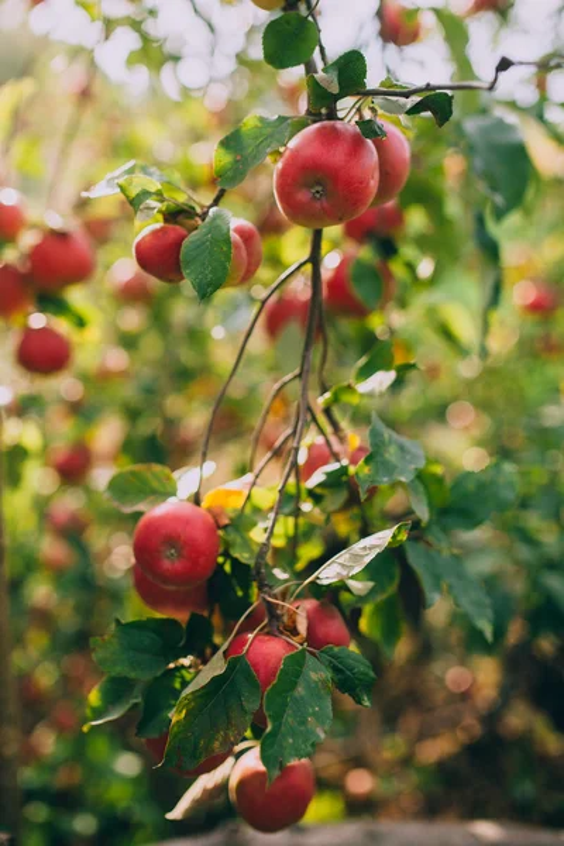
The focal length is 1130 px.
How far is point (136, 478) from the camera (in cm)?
82.5
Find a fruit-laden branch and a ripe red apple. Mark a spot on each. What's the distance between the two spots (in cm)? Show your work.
Fruit-laden branch: pixel (296, 425), depth ≈ 79.4 cm
Ripe red apple: pixel (326, 175), depth ≈ 72.8 cm
Gap in the image plane ≈ 16.2 cm
Depth gap = 79.4 - 72.8 = 6.6 cm
Total distance = √(gap in the image plane² + depth gap²) = √(16.2² + 6.6²) = 17.5 cm
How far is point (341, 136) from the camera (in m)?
0.73
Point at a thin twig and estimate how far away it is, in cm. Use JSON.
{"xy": [237, 365], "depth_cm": 79.4}
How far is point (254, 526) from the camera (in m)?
0.79
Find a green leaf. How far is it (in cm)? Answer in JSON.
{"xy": [296, 711], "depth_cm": 66.2}
